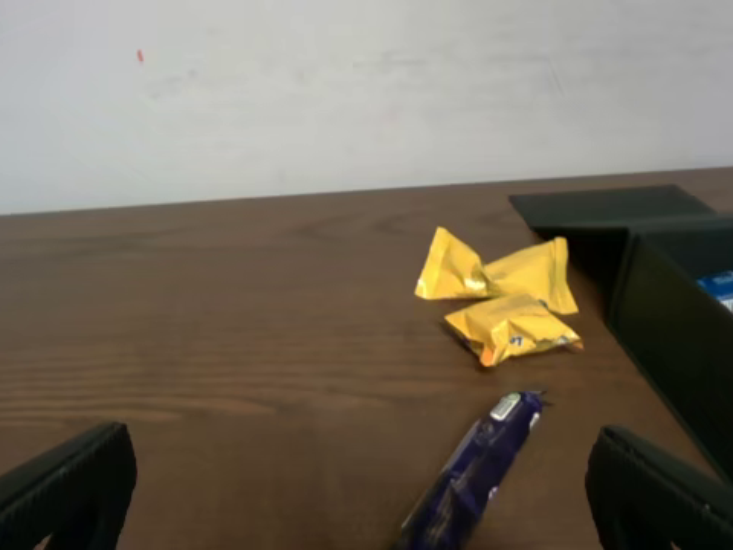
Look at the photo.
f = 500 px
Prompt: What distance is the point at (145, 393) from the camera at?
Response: 13.2 inches

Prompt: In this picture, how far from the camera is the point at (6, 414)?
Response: 12.7 inches

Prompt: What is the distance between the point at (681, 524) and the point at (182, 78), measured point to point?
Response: 23.7 inches

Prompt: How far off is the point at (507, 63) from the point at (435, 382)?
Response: 15.7 inches

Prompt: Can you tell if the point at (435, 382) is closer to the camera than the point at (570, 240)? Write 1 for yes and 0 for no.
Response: 1

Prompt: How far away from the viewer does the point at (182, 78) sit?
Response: 21.8 inches

